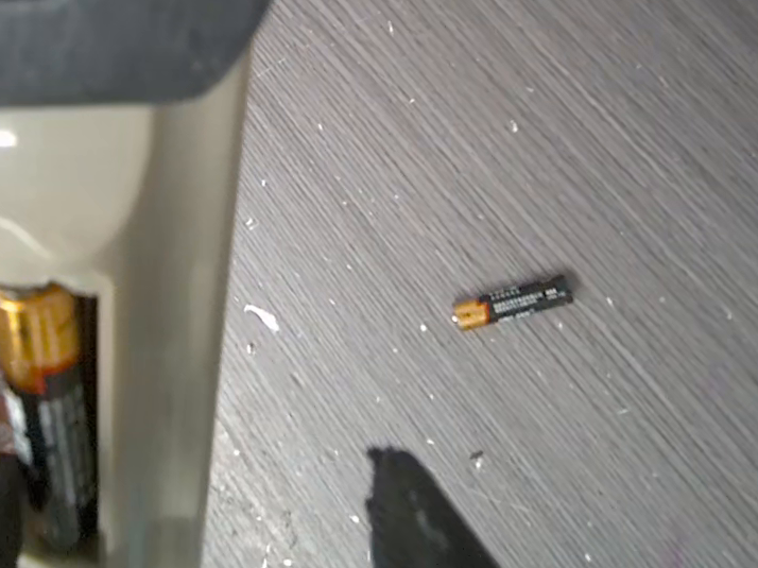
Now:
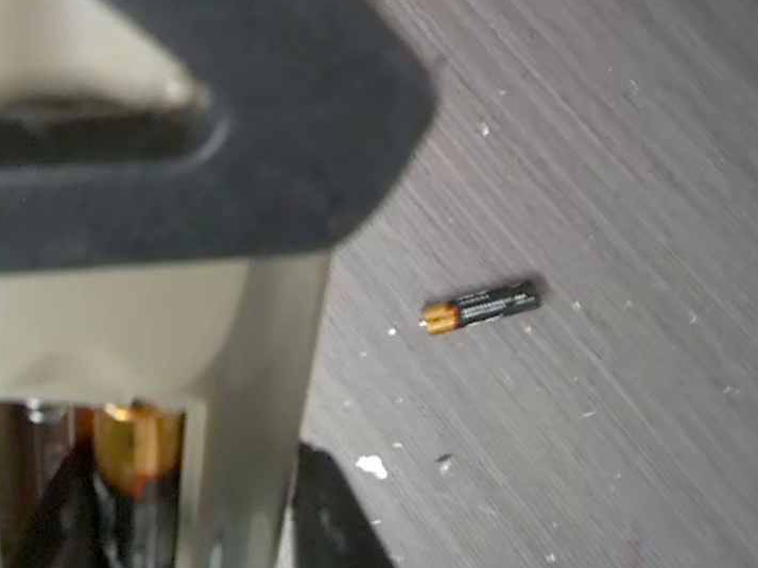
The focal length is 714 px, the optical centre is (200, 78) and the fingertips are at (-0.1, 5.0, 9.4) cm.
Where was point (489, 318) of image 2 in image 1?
[521, 313]
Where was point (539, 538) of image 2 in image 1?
[574, 538]
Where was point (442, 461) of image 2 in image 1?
[475, 458]
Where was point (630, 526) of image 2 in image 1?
[667, 525]
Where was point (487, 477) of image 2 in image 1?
[521, 474]
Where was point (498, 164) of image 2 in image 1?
[528, 160]
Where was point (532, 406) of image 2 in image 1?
[565, 402]
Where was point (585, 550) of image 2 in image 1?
[622, 550]
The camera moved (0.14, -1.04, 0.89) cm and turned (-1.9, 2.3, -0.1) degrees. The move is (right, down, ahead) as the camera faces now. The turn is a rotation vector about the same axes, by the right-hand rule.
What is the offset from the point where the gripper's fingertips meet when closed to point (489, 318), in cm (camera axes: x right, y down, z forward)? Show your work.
Match in image 1: (521, 313)
Lens distortion: small
Corrected for the turn = (521, 313) rotated by (1.9, -2.3, 0.1) degrees = (484, 284)
Shift in y = 284 − 318 = -34 px
Pixels from centre = 284 − 78 = 206 px
Depth = (focal length × move down − pixels from centre × move ahead) / shift = (714 × (-1.04) − 206 × 0.89) / (-34) = (-742.56 − 183.34) / (-34) = -925.9 / (-34) = 27.2 cm
Right of the camera ≈ 11.1 cm
Down from the camera ≈ 8.6 cm
From the fingertips = (right, down, depth) − fingertips = (11.1, 8.6, 27.2) − (-0.1, 5.0, 9.4) = (11.2, 3.6, 17.8) cm
Would the fingertips close on that exact spot? no
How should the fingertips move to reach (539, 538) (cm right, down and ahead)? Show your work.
Match in image 1: (574, 538)
Lens distortion: small
Corrected for the turn = (574, 538) rotated by (1.9, -2.3, 0.1) degrees = (530, 497)
Shift in y = 497 − 538 = -41 px
Pixels from centre = 497 − 78 = 419 px
Depth = (focal length × move down − pixels from centre × move ahead) / shift = (714 × (-1.04) − 419 × 0.89) / (-41) = (-742.56 − 372.91) / (-41) = -1115.47 / (-41) = 27.2 cm
Right of the camera ≈ 13.1 cm
Down from the camera ≈ 16.4 cm
From the fingertips = (right, down, depth) − fingertips = (13.1, 16.4, 27.2) − (-0.1, 5.0, 9.4) = (13.2, 11.4, 17.8) cm
Would the fingertips close on that exact spot? no
